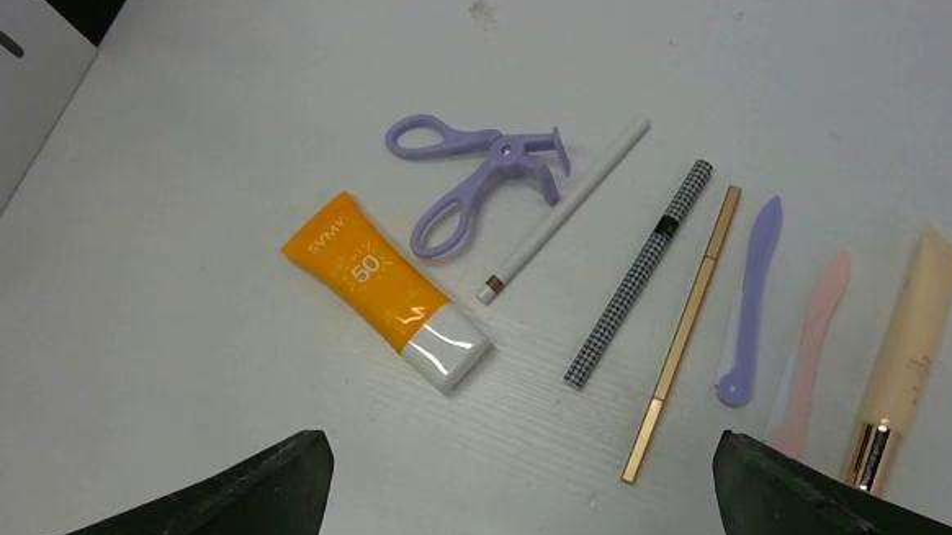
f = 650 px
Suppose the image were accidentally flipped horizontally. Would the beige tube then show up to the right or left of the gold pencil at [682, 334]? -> left
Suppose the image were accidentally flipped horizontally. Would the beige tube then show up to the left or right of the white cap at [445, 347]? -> left
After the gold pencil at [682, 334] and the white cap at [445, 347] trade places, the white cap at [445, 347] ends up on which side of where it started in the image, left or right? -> right
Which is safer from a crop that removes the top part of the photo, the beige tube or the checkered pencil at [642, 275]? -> the beige tube
